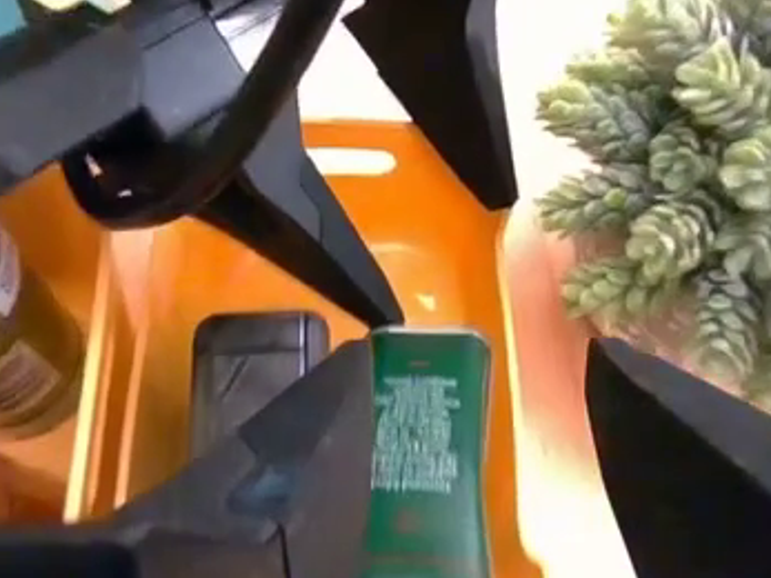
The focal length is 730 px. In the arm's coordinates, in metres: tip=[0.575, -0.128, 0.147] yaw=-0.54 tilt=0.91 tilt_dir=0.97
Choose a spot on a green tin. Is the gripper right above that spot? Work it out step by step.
Green tin: at (423, 470)
Where the gripper would land: (442, 451)
Error right in the image ≈ -0.004 m
Error up in the image ≈ -0.003 m
Image right, in the arm's axes = (cos(yaw), sin(yaw)) = (cos(-0.54), sin(-0.54)) = (0.858, -0.514)
Image up, in the arm's axes = (-sin(yaw), cos(yaw)) = (0.514, 0.858)
Move = error right × image right + error up × image up = -0.004 × (0.858, -0.514) + (-0.003) × (0.514, 0.858) = (-0.005, -0.001) m
Target = tip + move = (0.575, -0.128) + (-0.005, -0.001) = (0.570, -0.129) m
Distance to move = √((-0.005)² + (-0.001)²) = 0.005 m
Lined up (within 0.02 m)? 0.005 < 0.02, so yes
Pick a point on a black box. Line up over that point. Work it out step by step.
Black box: at (252, 367)
Where the gripper would land: (442, 451)
Error right in the image ≈ -0.040 m
Error up in the image ≈ 0.022 m
Image right, in the arm's axes = (cos(yaw), sin(yaw)) = (cos(-0.54), sin(-0.54)) = (0.858, -0.514)
Image up, in the arm's axes = (-sin(yaw), cos(yaw)) = (0.514, 0.858)
Move = error right × image right + error up × image up = -0.040 × (0.858, -0.514) + 0.022 × (0.514, 0.858) = (-0.023, 0.039) m
Target = tip + move = (0.575, -0.128) + (-0.023, 0.039) = (0.552, -0.089) m
Distance to move = √((-0.023)² + 0.039²) = 0.045 m
Already lined up (within 0.02 m)? 0.045 ≥ 0.02, so no
